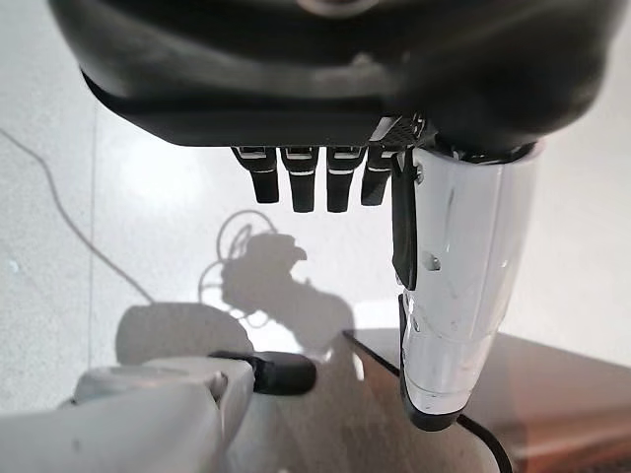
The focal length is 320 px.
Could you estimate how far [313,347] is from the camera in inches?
21.15

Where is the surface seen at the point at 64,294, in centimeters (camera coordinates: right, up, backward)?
(-39.4, -9.4, -48.6)

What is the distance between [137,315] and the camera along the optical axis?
19.62 inches

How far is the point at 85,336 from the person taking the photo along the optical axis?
0.479 metres

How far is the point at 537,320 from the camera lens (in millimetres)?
633

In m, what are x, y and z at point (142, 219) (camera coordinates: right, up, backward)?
(-0.301, 0.021, -0.532)

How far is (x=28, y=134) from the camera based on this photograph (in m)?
0.526

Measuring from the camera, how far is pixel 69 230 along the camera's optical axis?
50.6 cm

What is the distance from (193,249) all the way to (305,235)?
190 mm

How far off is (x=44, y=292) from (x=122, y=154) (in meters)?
0.246

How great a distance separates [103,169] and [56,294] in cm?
20.8

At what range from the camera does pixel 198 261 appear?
53.3 centimetres

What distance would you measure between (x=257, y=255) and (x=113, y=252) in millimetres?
224

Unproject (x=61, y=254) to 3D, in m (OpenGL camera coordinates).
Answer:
(-0.407, -0.035, -0.497)

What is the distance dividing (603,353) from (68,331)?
0.963 m

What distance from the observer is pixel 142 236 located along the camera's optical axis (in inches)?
20.68

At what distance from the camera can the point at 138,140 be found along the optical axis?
0.561m

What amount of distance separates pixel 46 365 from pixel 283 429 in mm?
359
